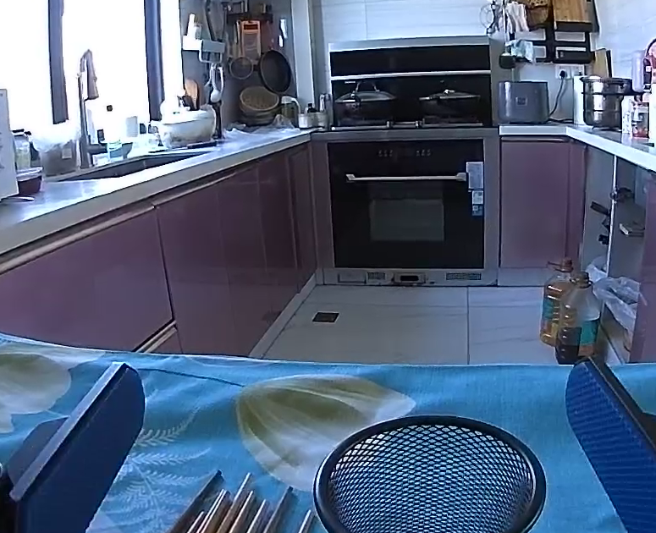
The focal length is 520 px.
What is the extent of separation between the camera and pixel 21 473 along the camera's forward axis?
0.072 metres

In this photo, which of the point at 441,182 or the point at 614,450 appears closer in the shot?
the point at 614,450

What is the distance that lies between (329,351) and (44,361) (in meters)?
1.645

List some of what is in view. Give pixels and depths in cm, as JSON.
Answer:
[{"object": "black oven", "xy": [405, 205], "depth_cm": 254.3}]

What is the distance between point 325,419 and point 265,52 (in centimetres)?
286.3

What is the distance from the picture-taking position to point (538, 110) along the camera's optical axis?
2.339m

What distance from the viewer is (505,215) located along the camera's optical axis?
2.426 meters

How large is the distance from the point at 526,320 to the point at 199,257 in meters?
1.441

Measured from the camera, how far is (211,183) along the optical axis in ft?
5.178

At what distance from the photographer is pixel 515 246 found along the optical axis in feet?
8.100

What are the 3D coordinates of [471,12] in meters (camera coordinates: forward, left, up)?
(2.626, -0.815, 1.441)

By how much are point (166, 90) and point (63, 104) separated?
0.742 metres

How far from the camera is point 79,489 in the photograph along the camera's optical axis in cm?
8.2

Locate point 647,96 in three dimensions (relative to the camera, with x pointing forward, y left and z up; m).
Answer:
(1.627, -1.211, 0.625)

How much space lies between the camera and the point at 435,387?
0.408 meters

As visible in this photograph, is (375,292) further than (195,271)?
Yes

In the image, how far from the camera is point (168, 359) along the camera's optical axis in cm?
46.8

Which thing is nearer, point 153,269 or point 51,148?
point 153,269
